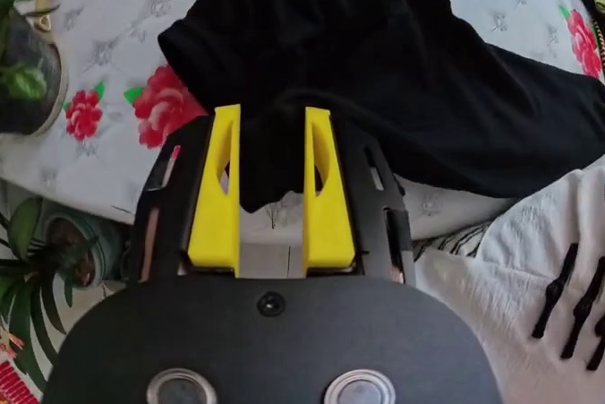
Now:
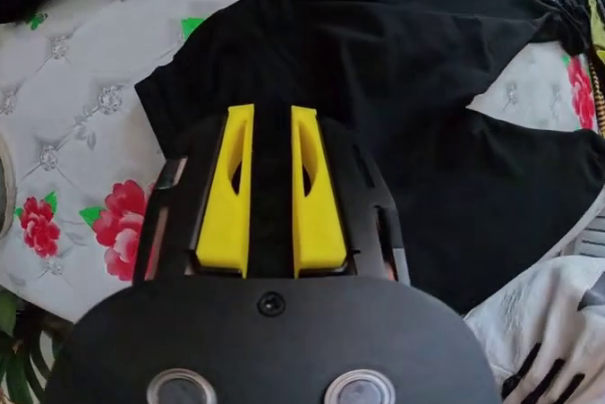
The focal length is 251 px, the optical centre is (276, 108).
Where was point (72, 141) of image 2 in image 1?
[126, 39]
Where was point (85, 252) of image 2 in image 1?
[122, 127]
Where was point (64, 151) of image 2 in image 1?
[118, 48]
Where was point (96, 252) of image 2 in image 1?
[132, 125]
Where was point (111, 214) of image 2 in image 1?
[150, 91]
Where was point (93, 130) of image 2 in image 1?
[145, 29]
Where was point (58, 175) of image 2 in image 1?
[110, 66]
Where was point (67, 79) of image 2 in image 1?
out of view
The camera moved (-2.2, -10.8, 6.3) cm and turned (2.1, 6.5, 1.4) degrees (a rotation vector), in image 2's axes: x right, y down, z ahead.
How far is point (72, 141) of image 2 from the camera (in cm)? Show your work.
Match in image 1: (126, 39)
Lens distortion: too large to triangulate
Depth by eye ≈ 20.7 cm
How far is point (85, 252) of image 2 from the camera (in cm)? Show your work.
Match in image 1: (122, 127)
Lens distortion: too large to triangulate
Depth by eye ≈ 18.6 cm
